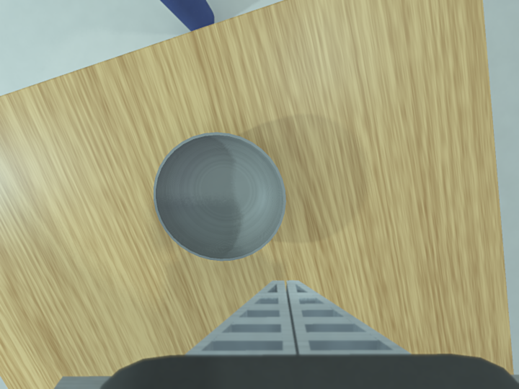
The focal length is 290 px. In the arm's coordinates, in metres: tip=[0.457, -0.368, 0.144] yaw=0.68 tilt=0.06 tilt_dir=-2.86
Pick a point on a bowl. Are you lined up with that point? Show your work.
Bowl: at (219, 197)
Going straight down, the gripper lands at: (279, 178)
Error right in the image ≈ -0.079 m
Error up in the image ≈ -0.034 m
Image right, in the arm's axes = (cos(yaw), sin(yaw)) = (cos(0.68), sin(0.68)) = (0.778, 0.629)
Image up, in the arm's axes = (-sin(yaw), cos(yaw)) = (-0.629, 0.778)
Move = error right * image right + error up * image up = -0.079 * (0.778, 0.629) + (-0.034) * (-0.629, 0.778) = (-0.040, -0.076) m
Target = tip + move = (0.457, -0.368) + (-0.040, -0.076) = (0.417, -0.444) m
Distance to move = sqrt((-0.040)^2 + (-0.076)^2) = 0.086 m
Lined up (within 0.02 m)? 0.086 >= 0.02, so no
